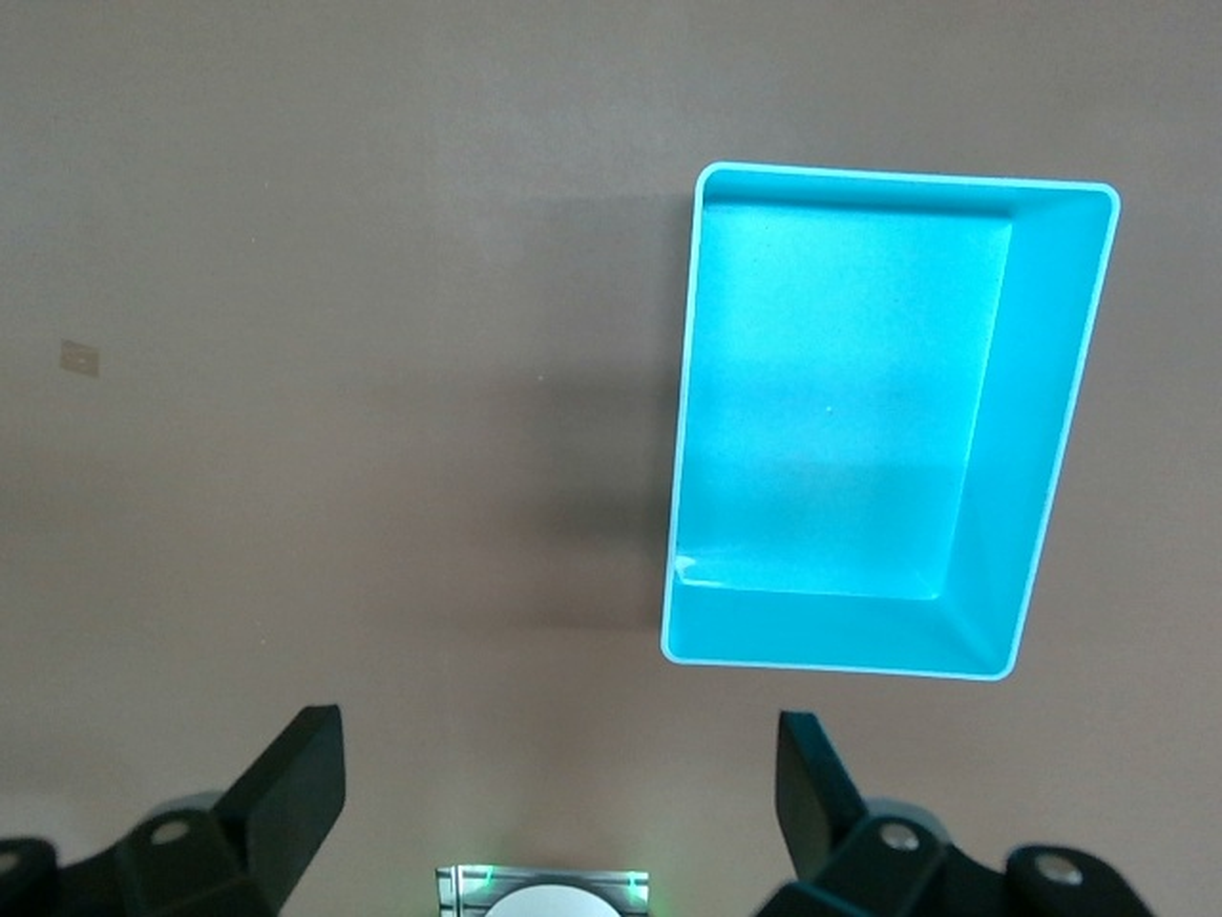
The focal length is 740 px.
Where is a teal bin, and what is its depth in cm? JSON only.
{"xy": [888, 325], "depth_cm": 53.3}
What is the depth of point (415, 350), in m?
0.548
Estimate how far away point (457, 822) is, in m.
0.664
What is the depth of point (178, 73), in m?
0.502
